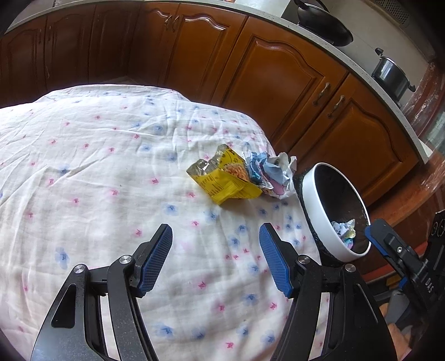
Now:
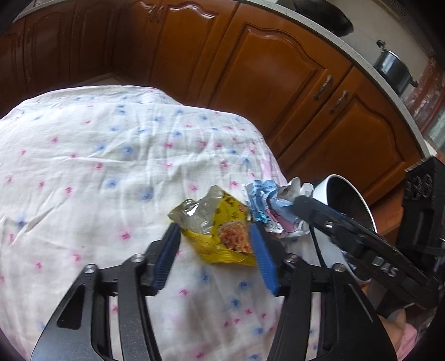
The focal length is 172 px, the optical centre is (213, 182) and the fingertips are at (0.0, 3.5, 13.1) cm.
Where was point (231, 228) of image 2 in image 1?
[233, 168]
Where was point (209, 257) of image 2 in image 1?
[216, 197]
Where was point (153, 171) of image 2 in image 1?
[177, 143]
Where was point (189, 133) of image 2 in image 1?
[204, 122]
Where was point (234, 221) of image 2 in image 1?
[235, 163]
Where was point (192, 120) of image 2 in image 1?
[206, 114]
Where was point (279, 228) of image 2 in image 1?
[270, 187]
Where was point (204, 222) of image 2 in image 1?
[214, 168]
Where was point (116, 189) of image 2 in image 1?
[149, 152]
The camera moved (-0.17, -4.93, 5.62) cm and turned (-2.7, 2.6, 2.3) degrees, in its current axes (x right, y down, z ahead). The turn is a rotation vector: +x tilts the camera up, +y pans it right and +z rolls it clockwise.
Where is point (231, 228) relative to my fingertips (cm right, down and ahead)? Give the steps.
Match in image 1: (233, 168)
Lens distortion: small
Without the rotation = (233, 168) rotated by (2.7, -2.6, -2.3) degrees = (224, 159)
Disparity in y = 159 - 228 = -69 px
Pixels from centre = 159 - 182 = -23 px
Depth = (focal length * move down - pixels from centre * move ahead) / disparity = (172 * (-4.93) - (-23) * 5.62) / (-69) = (-847.96 - (-129.26)) / (-69) = -718.7 / (-69) = 10.4 cm
Right of the camera = (x - centre x) * depth / focal length = (231 - 213) * 10.4 / 172 = 1.1 cm
Down from the camera = (y - centre y) * depth / focal length = (228 - 182) * 10.4 / 172 = 2.8 cm
From the fingertips = (right, down, depth) - fingertips = (1.1, 2.8, 10.4) - (0.0, 3.5, 13.1) = (1.1, -0.7, -2.7) cm
Between the fingers? maybe
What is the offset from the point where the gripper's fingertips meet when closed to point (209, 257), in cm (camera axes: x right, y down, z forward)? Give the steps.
Match in image 1: (216, 197)
Lens distortion: too large to triangulate
Depth by eye: about 12.2 cm
Right of the camera: about -0.4 cm
Down from the camera: about 5.7 cm
From the fingertips = (right, down, depth) - fingertips = (-0.4, 5.7, 12.2) - (0.0, 3.5, 13.1) = (-0.4, 2.2, -0.9) cm
Between the fingers? no
